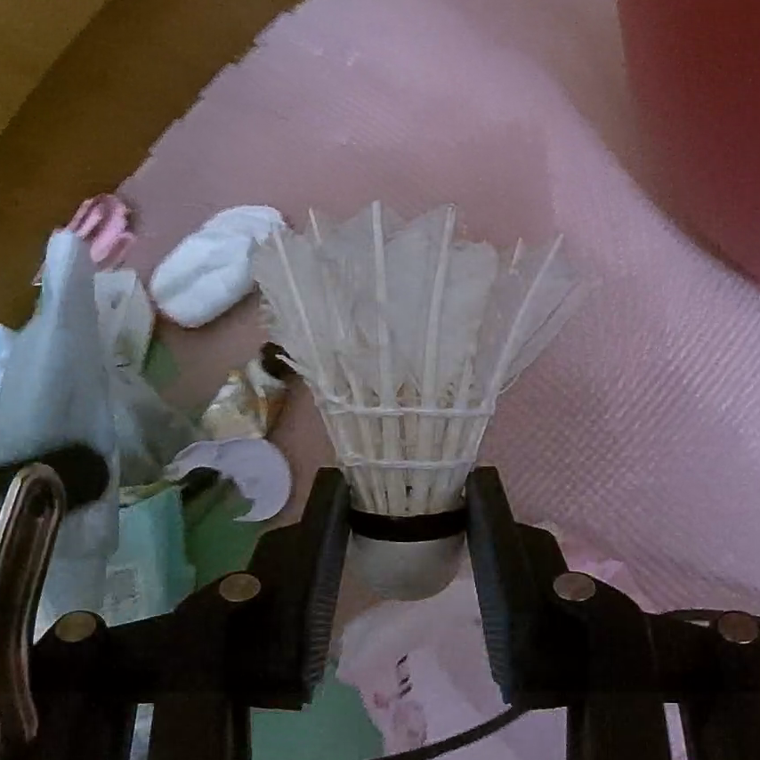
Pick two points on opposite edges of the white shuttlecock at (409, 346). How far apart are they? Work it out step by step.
Actual span ≈ 6.0 cm
Edge pixels: (315, 394), (569, 268)
Apparent span = √((569 - 315)² + (394 - 268)²) = 284 px
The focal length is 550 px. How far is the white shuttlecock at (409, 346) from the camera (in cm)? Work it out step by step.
Depth = focal length · actual span / apparent span = 550 · 6.0 / 284 = 11.6 cm
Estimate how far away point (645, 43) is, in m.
0.141
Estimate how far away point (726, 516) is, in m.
0.182
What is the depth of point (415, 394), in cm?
10.7
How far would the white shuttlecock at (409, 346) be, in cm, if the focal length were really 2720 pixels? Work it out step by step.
Depth = focal length · actual span / apparent span = 2720 · 6.0 / 284 = 57.5 cm
